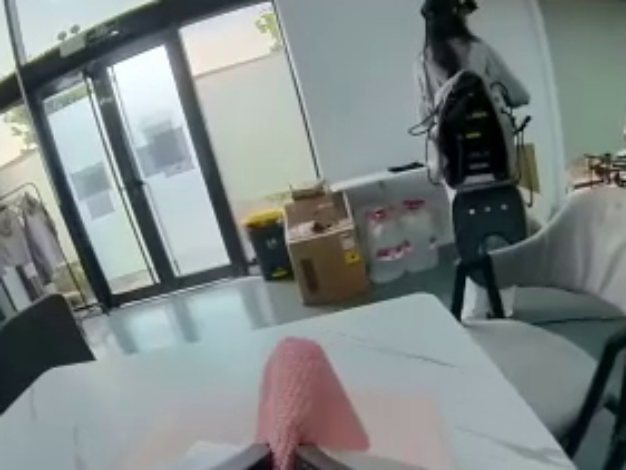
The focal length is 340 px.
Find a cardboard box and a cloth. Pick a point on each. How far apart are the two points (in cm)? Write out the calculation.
Cardboard box: at (321, 235), depth ≈ 214.1 cm
Cloth: at (301, 408), depth ≈ 8.6 cm
Offset across the image ≈ 40.0 cm
Depth offset = 214.1 − 8.6 = 205.5 cm
Straight-line distance = √(offset across the image² + depth offset²) = √(40.0² + 205.5²) = 209.4 cm
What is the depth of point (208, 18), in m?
2.424
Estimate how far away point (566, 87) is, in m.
2.299
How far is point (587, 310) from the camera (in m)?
1.318
